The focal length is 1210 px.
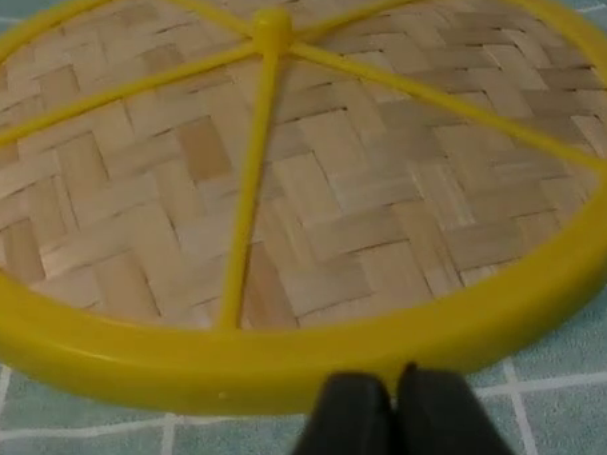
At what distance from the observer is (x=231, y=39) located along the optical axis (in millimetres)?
412

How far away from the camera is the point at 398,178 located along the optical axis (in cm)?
35.3

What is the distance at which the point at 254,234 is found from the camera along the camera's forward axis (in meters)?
0.336

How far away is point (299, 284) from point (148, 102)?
0.099 meters

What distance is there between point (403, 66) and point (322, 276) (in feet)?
0.347

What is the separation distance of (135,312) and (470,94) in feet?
0.452

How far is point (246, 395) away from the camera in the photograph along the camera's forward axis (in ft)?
1.002

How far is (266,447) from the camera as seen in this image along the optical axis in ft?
0.993

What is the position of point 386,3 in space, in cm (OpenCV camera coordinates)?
(3.0, -8.3, 44.0)

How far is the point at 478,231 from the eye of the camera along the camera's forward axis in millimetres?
337

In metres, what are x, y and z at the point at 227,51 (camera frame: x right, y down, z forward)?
(-0.025, -0.059, 0.400)

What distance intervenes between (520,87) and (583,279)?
3.52 inches

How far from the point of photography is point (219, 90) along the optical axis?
15.24 inches

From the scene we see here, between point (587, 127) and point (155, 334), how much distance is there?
0.154m

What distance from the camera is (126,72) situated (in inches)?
15.92

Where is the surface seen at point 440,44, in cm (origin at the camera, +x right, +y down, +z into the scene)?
(4.8, -6.4, 41.6)

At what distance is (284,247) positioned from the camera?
333mm

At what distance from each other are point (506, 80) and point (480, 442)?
32.0 cm
